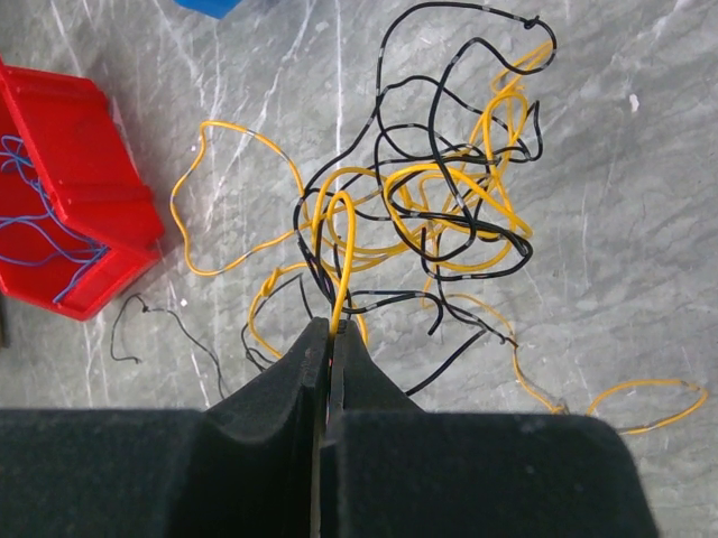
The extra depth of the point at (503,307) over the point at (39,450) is 23 centimeters.
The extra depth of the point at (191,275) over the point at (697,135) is 17 centimeters.
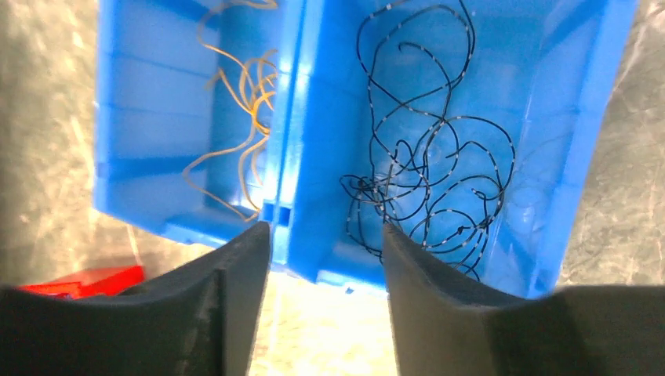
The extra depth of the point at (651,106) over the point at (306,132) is 4 centimeters.
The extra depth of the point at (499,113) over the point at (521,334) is 22 centimeters.
